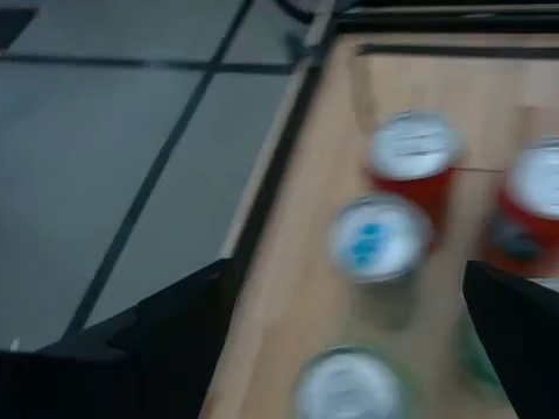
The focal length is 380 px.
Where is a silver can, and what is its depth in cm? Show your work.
Location: (349, 385)
Edges: (297, 382), (401, 382)
Span in pixels = 401 - 297 = 104 px
True span ~ 4.9 cm
Distance from the camera = focal length * true span / span in pixels = 380 * 4.9 / 104 = 17.9 cm
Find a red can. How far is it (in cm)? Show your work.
Location: (417, 147)
Edges: (371, 158), (452, 178)
Span in pixels = sqrt((452 - 371)**2 + (178 - 158)**2) = 83 px
True span ~ 4.9 cm
Distance from the camera = focal length * true span / span in pixels = 380 * 4.9 / 83 = 22.4 cm
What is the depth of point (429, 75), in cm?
46.3
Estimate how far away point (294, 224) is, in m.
0.414
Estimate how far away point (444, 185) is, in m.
0.226
